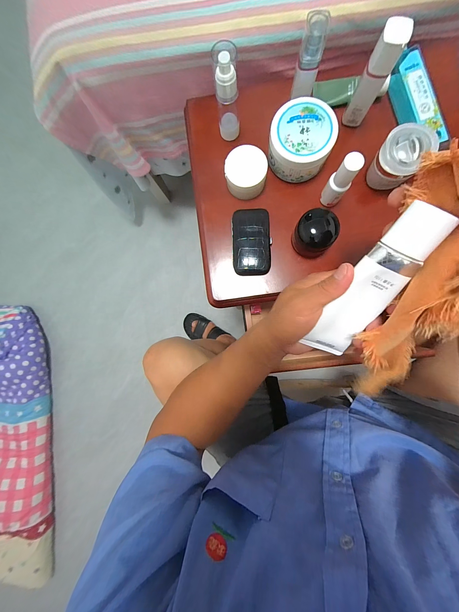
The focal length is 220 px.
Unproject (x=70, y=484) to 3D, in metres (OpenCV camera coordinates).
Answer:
(-0.677, 0.757, 0.956)

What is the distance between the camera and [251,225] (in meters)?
0.368

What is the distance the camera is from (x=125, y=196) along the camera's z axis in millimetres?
751

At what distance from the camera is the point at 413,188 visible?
0.639ft

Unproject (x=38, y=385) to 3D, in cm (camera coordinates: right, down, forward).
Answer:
(-78.6, 32.4, 92.3)

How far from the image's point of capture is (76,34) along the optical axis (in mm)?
359

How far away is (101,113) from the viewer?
0.455 meters

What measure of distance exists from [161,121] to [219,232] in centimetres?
32.4

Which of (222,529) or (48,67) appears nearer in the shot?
(222,529)

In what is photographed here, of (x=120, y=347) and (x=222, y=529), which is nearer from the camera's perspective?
(x=222, y=529)

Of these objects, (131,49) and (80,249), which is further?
(80,249)

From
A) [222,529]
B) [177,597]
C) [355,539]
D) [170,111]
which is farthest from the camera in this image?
[170,111]

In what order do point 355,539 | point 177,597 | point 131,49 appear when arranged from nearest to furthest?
point 177,597 → point 355,539 → point 131,49

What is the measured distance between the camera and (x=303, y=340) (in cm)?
27.1

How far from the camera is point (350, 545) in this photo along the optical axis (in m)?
0.189

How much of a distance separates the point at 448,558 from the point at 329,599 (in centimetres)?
10.2

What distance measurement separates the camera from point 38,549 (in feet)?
2.956

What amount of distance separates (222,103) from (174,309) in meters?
0.679

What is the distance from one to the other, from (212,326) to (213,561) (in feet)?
2.169

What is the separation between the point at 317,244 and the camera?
342mm

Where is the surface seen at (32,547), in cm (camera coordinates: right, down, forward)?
(-78.6, 96.5, 89.9)

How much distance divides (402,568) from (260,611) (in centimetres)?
11.2

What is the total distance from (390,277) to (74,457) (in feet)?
4.170
